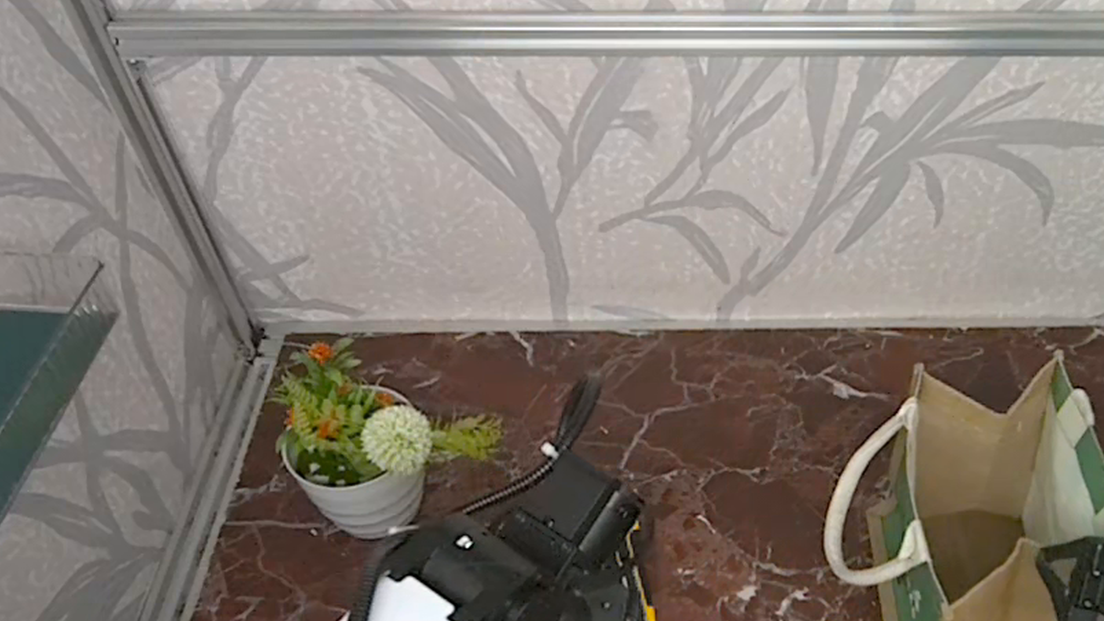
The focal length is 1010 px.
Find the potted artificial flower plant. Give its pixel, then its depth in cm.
(357, 453), 93.4 cm
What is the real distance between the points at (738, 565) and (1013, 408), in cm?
31.9
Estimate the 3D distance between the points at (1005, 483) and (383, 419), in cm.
56.9
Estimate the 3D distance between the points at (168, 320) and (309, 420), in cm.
32.9
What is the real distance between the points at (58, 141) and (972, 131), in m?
0.887
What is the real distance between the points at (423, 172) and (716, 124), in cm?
32.2
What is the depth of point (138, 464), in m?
1.059
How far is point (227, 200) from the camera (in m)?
1.121
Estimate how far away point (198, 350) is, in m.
1.191
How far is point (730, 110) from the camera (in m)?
1.057
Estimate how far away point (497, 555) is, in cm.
56.3
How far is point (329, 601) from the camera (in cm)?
100.2
